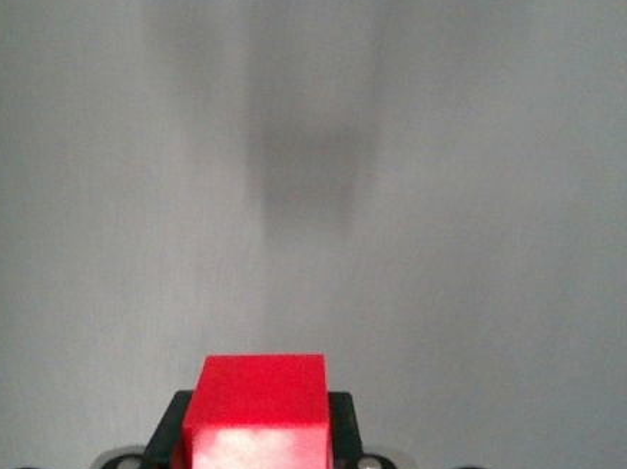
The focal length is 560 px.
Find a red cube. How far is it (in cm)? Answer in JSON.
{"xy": [258, 446], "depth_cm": 12.7}
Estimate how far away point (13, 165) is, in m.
0.221
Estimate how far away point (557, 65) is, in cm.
22.4
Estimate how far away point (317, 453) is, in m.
0.127
